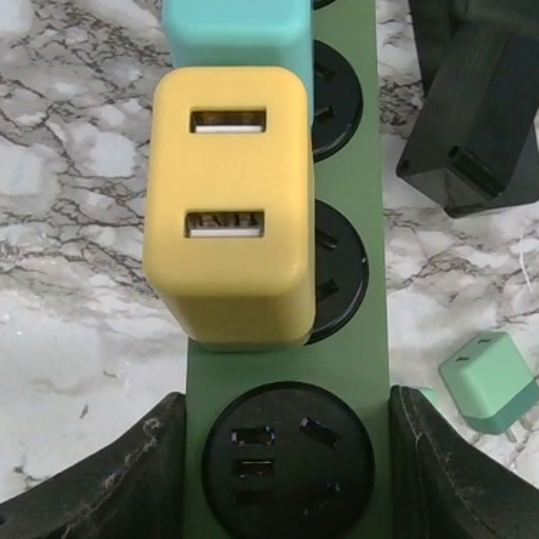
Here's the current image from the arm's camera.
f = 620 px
### Placing cropped thumbnails of the teal plug at <486, 375> and the yellow plug at <229, 255> side by side in their original left-to-right order, which would be at the left end, the yellow plug at <229, 255> or the teal plug at <486, 375>?
The yellow plug.

### Trimming the picture strip by strip from its top, does the yellow plug at <229, 255> survive longer than the teal plug at <486, 375>?
No.

### The teal plug at <486, 375> gets reached by a sideways scan starting at the image centre if the scan goes which way, left or right?
Right.

